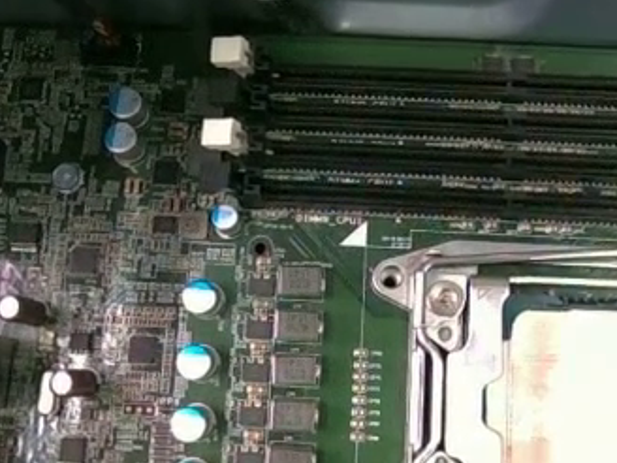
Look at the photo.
What's the depth to the green motherboard at [313, 403]? Round it. Answer: About 17 cm
I'd like to know the distance between the point at [446, 162] and the point at [290, 298]. Round it. Answer: About 5 cm
Range to the point at [386, 215]? Round it. Answer: About 18 cm
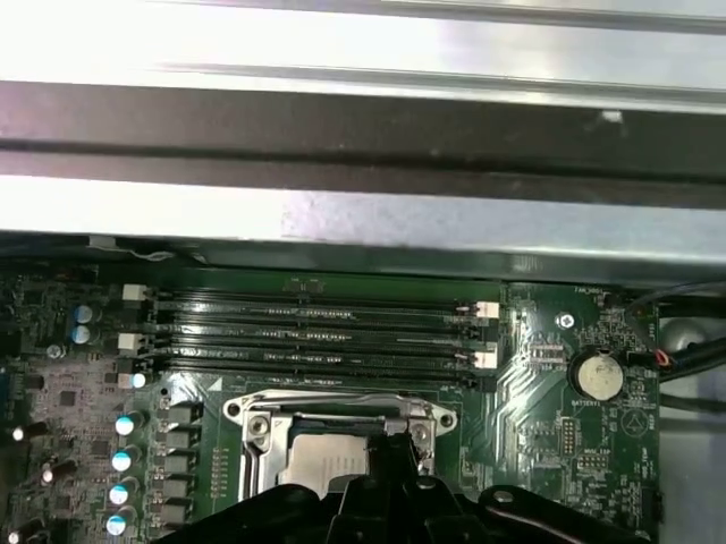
What's the depth to the cpu at [322, 459]? Round it. Answer: About 19 cm
I'd like to know the distance between the point at [657, 457] and the round coin battery at [597, 376]. Round it. Answer: About 5 cm
Range to the round coin battery at [597, 376]? Round it. Answer: About 20 cm
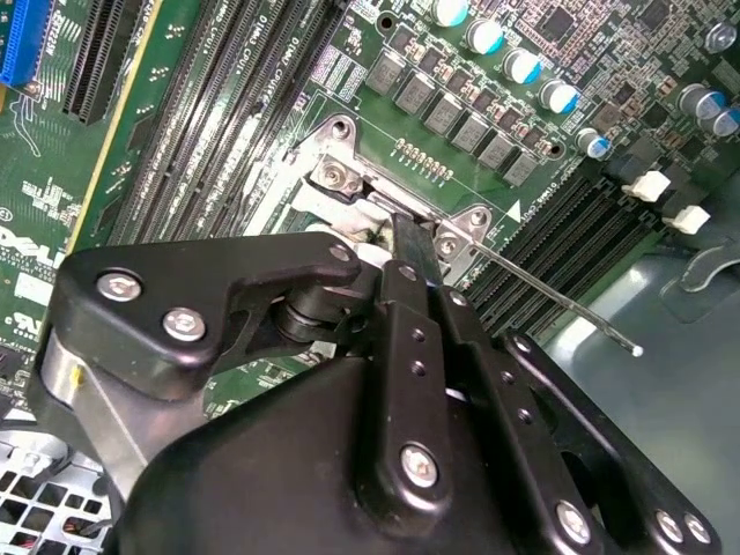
What's the depth to the lever at [546, 288]? Round it. Answer: About 17 cm
I'd like to know the distance between the point at [63, 54] and the lever at [546, 288]. Round it. Answer: About 17 cm
Range to the point at [619, 16]? Round it. Answer: About 13 cm
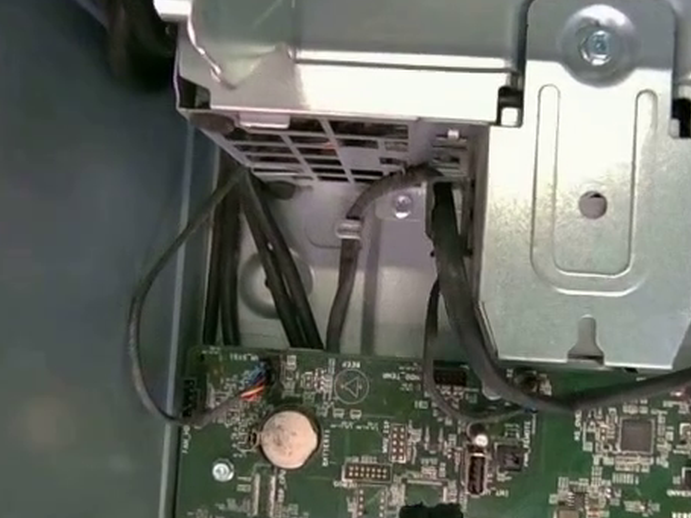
What's the depth to the green motherboard at [623, 474]? Round it. Answer: About 20 cm
I'd like to know the distance between the point at [491, 372] and the green motherboard at [623, 474]. Round it. Answer: About 9 cm
Range to the point at [524, 289]? Round it. Answer: About 13 cm
